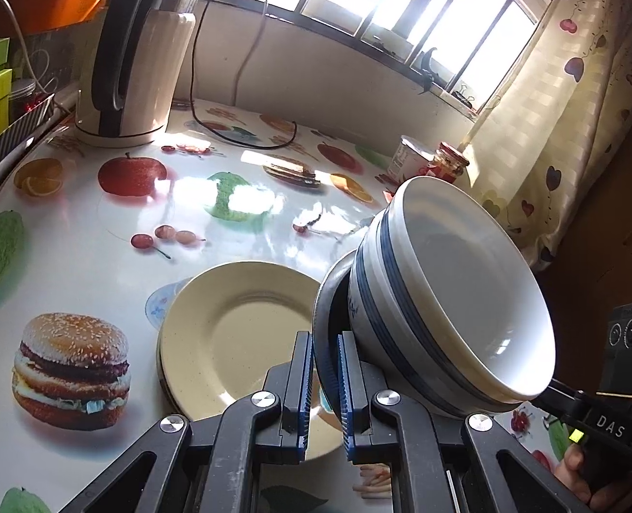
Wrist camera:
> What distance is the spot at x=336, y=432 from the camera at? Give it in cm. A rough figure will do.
About 16 centimetres.
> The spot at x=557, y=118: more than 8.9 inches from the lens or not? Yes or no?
yes
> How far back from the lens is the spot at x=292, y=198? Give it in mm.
Around 374 millimetres.
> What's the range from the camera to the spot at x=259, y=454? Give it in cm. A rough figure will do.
About 6 centimetres from the camera.
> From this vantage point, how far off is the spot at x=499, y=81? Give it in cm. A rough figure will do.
Looks like 60 centimetres.
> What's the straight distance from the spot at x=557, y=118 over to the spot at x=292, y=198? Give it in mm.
That's roughly 646 millimetres.
